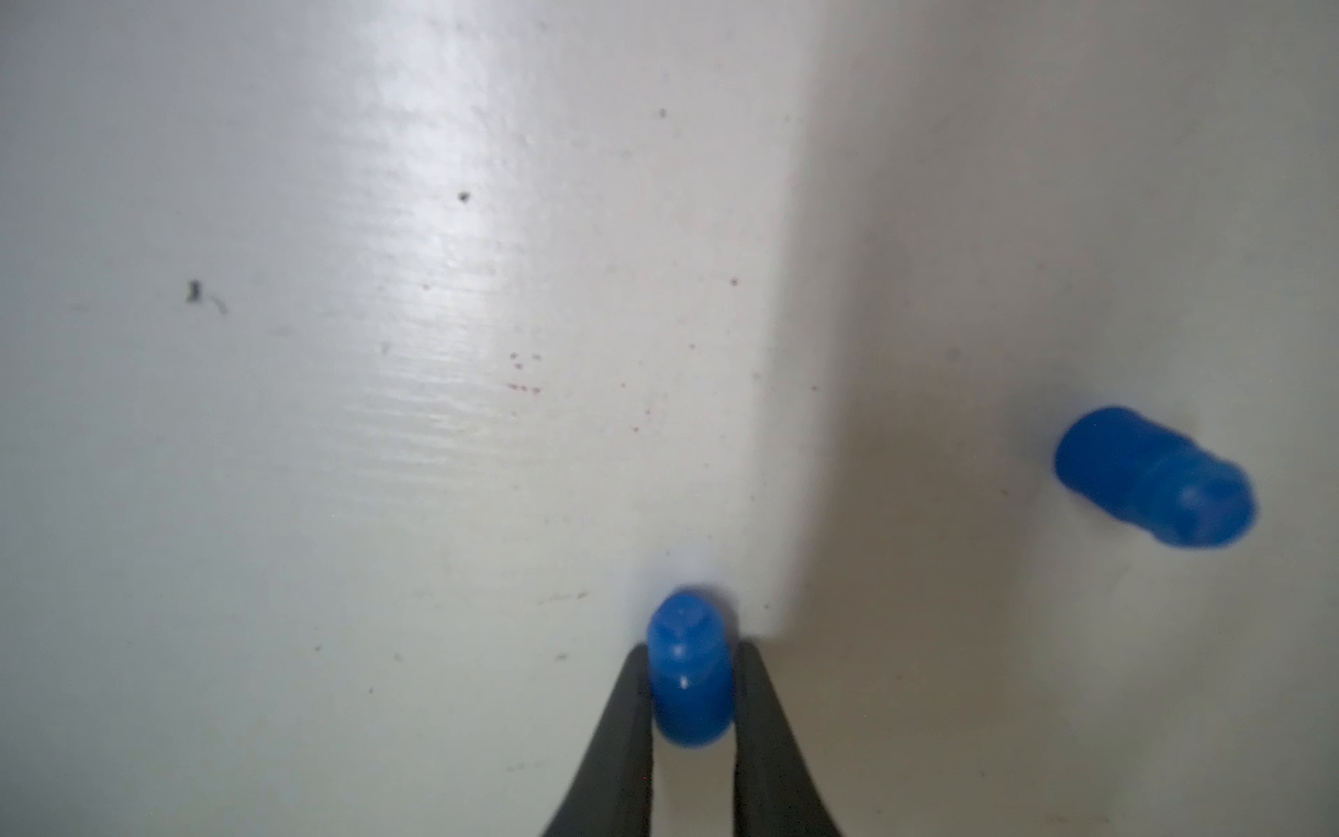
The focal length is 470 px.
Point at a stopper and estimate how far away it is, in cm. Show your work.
Pixel: (689, 677)
Opposite edges: (648, 671), (732, 664)
Apparent size = √((732 − 648)² + (671 − 664)²) = 84 px
True size ≈ 1.5 cm
Distance = focal length × true size ÷ apparent size = 470 × 1.5 ÷ 84 = 8.4 cm
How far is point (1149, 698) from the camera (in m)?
0.112
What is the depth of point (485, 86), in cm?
6.1
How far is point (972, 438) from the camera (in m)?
0.084
